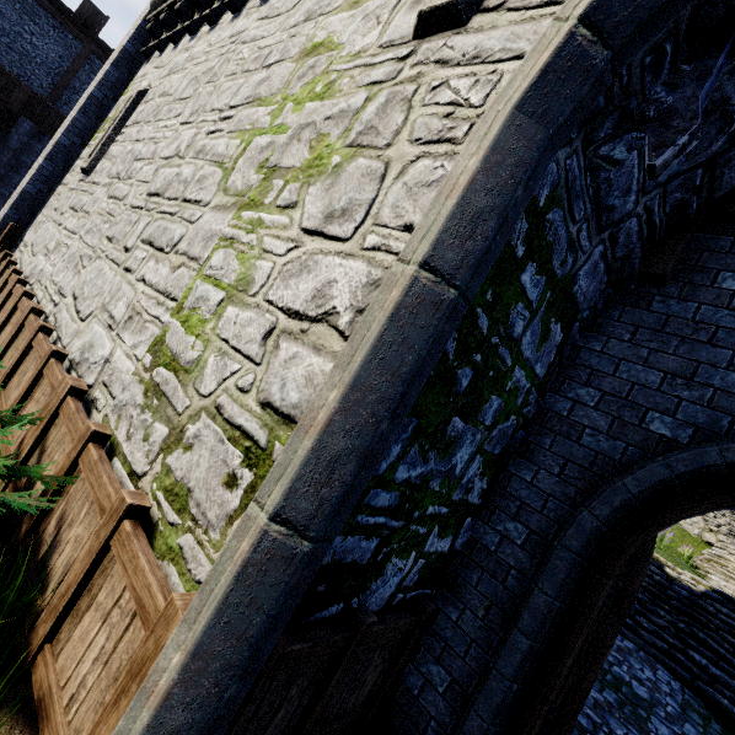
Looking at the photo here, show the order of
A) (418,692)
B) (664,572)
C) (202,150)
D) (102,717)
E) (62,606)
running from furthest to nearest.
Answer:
(664,572), (202,150), (418,692), (62,606), (102,717)

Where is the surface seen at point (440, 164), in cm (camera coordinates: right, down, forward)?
(45, -126, 240)

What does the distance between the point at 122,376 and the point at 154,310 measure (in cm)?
71

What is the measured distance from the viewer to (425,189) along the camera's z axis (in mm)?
2386

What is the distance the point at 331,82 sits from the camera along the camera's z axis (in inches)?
145

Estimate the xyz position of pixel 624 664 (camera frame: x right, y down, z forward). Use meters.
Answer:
(4.98, 5.74, 7.66)

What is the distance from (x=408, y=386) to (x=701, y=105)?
8.02 feet

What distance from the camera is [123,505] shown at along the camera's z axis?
2.48 metres

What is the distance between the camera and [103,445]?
127 inches

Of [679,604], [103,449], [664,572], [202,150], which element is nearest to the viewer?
[103,449]

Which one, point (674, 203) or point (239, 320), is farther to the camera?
point (674, 203)

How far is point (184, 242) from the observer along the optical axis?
4.18 m

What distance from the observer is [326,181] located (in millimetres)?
3050

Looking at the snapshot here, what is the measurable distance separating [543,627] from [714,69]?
4005 millimetres

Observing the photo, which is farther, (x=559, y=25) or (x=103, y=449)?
(x=103, y=449)

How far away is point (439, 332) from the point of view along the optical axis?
75.2 inches

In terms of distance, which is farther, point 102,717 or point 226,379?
point 226,379

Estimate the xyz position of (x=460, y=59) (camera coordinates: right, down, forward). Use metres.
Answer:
(0.65, -2.15, 2.71)

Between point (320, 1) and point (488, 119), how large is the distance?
4.47 m

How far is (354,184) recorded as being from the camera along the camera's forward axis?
282cm

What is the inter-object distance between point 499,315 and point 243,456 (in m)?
1.93

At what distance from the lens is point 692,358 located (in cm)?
345

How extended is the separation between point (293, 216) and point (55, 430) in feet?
9.68
